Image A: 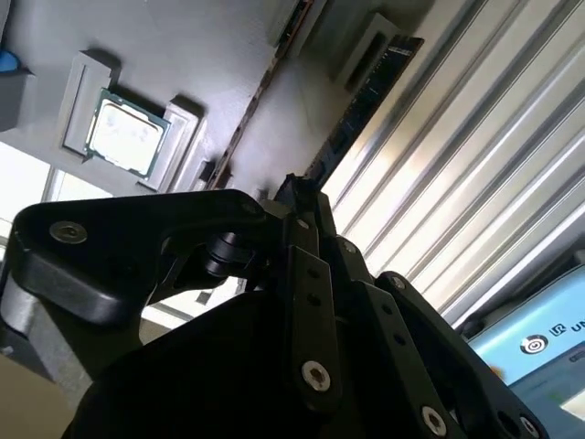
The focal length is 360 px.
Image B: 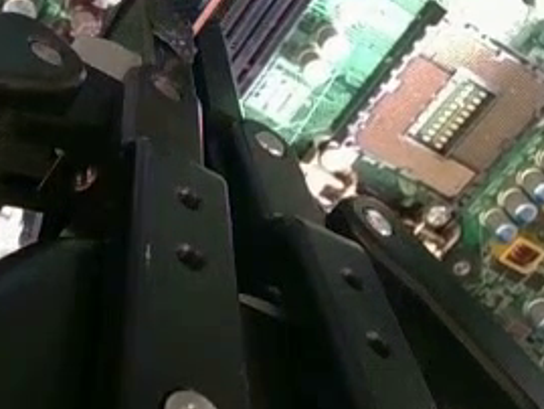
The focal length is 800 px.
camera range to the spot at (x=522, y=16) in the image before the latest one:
179 millimeters
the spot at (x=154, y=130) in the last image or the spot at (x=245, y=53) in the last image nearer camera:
the spot at (x=154, y=130) in the last image
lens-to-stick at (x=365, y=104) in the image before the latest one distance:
148 millimeters
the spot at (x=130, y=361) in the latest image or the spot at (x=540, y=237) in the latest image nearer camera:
the spot at (x=130, y=361) in the latest image
